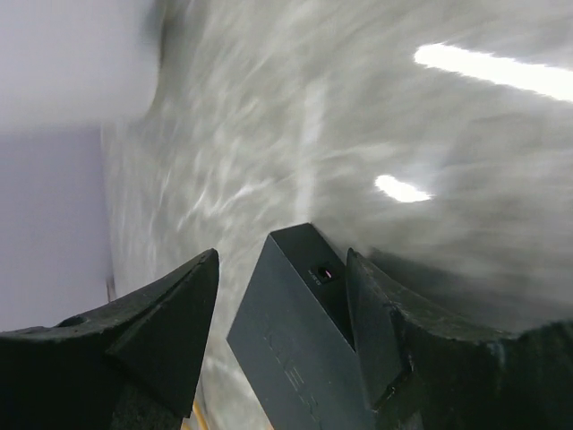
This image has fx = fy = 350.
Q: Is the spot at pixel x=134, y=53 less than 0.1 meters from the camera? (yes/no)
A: No.
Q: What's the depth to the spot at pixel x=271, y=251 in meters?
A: 0.163
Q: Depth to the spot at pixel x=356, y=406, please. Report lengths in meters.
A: 0.131
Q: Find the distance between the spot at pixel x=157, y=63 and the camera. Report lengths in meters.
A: 0.281
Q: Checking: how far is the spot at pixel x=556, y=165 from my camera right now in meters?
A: 0.092
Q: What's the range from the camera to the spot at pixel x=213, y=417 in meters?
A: 0.358
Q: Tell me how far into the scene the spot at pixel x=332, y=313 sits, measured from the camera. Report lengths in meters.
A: 0.140
